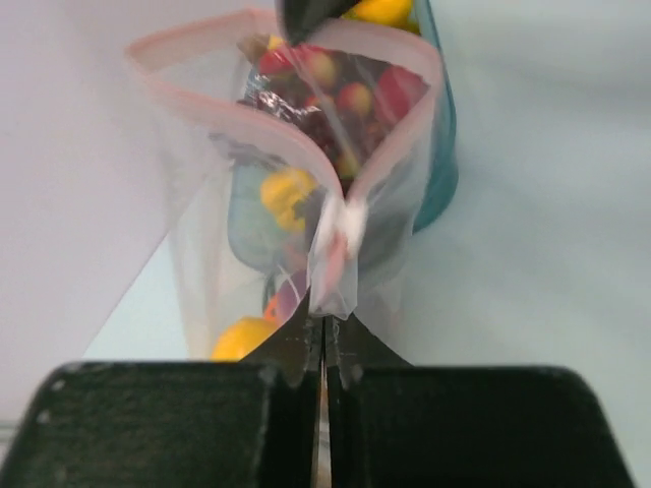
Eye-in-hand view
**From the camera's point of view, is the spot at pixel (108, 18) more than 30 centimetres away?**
Yes

